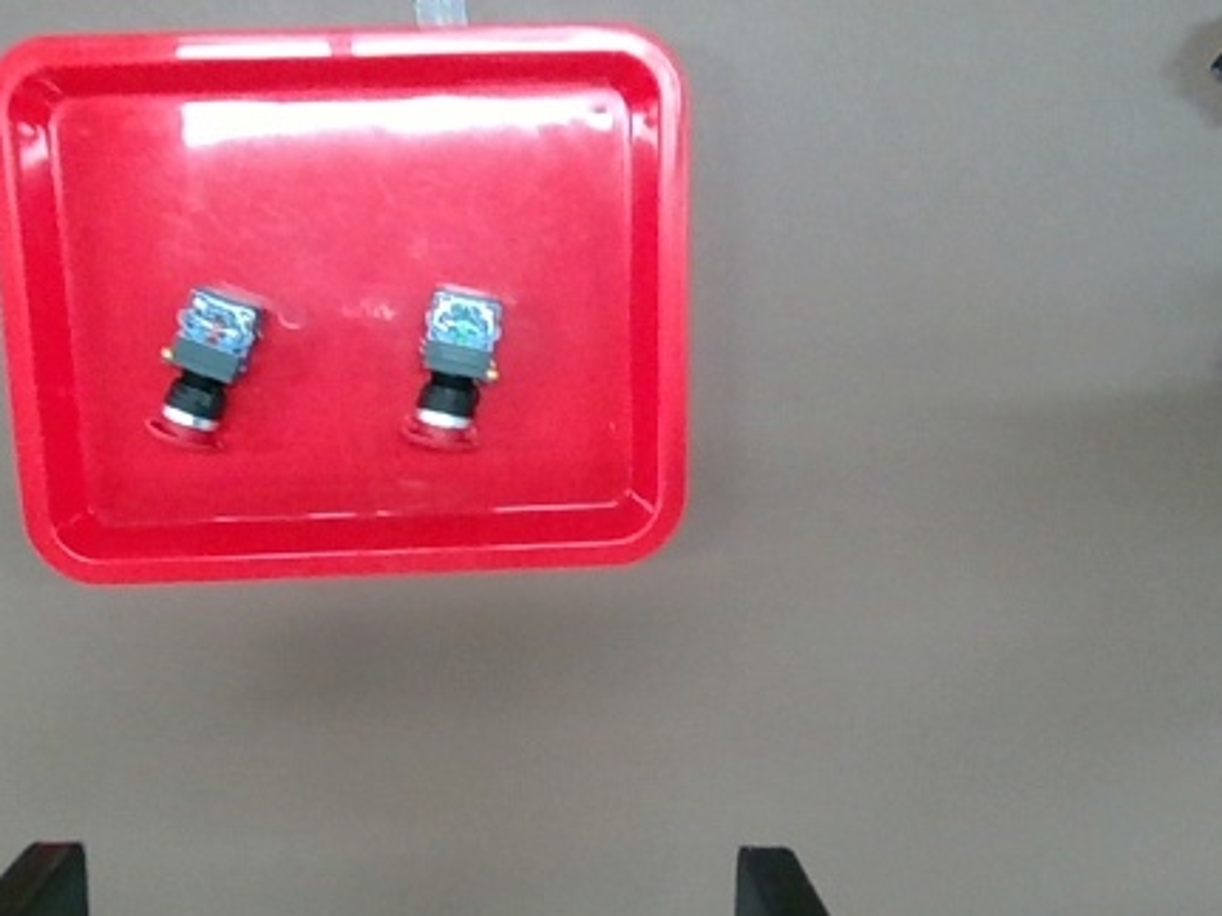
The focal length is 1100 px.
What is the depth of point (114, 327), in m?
0.554
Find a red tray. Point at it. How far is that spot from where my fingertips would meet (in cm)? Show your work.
Where the fingertips would meet: at (416, 870), depth ≈ 16.4 cm
Red tray: at (335, 174), depth ≈ 54.4 cm
Ahead = object depth - fingertip depth = 54.4 - 16.4 = 38.0 cm
Right of the fingertips ≈ -6.4 cm
Down from the fingertips ≈ -20.1 cm
Straight-line distance = √(ahead² + right² + down²) = √(38.0² + (-6.4)² + (-20.1)²) = 43.5 cm
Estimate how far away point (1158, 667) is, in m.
0.619
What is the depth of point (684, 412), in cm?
55.1
